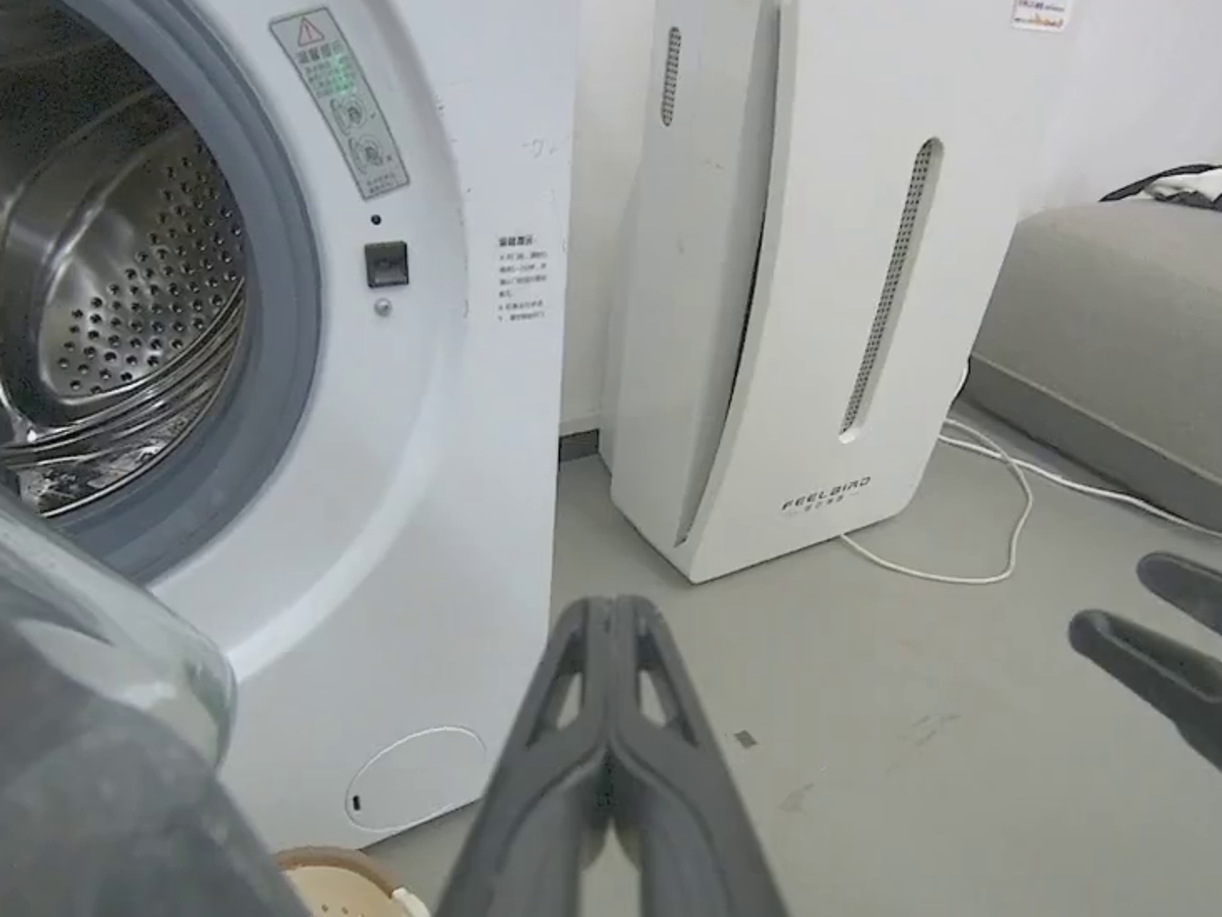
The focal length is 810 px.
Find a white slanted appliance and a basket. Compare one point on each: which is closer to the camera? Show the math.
White slanted appliance: at (844, 105), depth ≈ 64.9 cm
Basket: at (370, 914), depth ≈ 49.9 cm
Comparison: 49.9 < 64.9
Closer to the camera: basket
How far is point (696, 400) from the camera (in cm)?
87.5
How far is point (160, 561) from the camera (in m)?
0.439
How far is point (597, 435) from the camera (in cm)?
117.9
